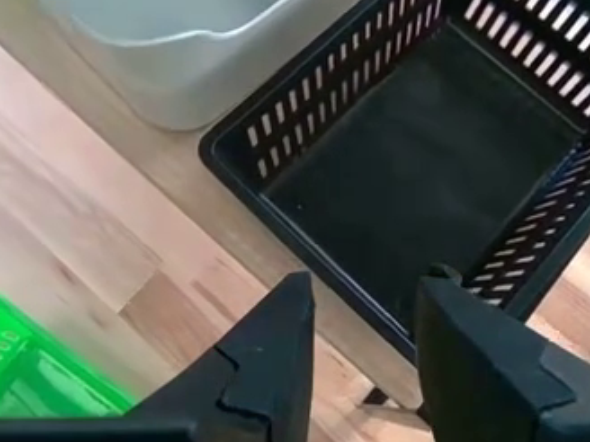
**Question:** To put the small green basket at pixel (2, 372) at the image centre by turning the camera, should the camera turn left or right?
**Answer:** left

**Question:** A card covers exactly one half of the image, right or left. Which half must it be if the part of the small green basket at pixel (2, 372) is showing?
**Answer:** right

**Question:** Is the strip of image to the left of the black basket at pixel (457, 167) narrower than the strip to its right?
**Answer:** no

